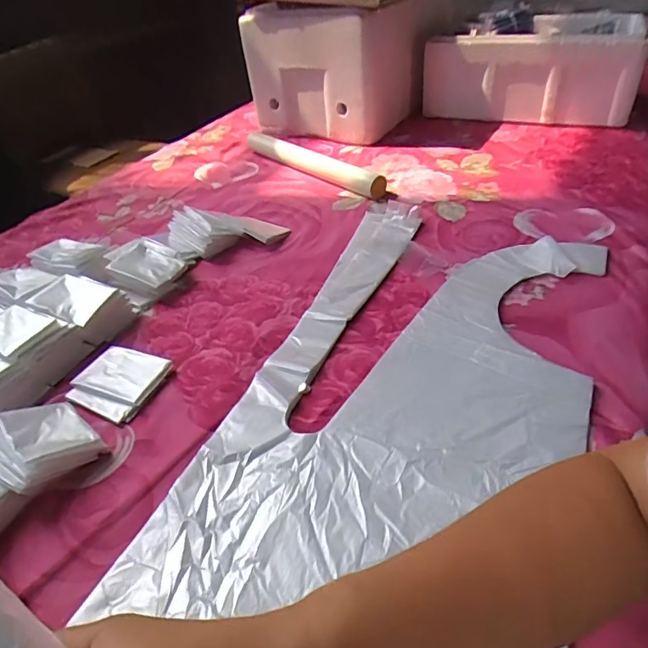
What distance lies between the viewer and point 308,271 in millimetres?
645

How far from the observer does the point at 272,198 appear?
31.76 inches

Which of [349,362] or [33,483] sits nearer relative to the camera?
[33,483]

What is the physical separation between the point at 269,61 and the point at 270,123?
117mm

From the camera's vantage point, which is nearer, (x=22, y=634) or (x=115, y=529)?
(x=22, y=634)

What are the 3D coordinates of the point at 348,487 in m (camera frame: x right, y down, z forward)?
(0.020, 0.133, 0.399)

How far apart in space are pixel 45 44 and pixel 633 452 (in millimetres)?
2075

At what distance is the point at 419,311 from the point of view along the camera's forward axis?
1.858 feet

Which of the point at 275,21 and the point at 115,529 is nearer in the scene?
the point at 115,529

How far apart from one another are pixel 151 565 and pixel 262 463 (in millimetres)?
112

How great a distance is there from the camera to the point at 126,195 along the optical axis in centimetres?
87.9

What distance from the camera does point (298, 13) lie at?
876mm

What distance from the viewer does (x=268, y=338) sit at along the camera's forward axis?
21.78 inches

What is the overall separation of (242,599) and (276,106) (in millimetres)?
920

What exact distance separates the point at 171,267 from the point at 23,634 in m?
0.511

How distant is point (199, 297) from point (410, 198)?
380mm

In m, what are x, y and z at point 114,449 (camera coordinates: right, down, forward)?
(-0.195, 0.117, 0.457)

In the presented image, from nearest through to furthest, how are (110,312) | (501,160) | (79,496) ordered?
(79,496)
(110,312)
(501,160)

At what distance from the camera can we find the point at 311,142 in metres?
1.005

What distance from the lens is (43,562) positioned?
14.68 inches

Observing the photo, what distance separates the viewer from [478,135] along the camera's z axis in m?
0.992

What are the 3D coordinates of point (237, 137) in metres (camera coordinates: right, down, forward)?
(-0.188, -0.402, 1.061)

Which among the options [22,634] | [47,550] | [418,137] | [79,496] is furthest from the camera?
[418,137]
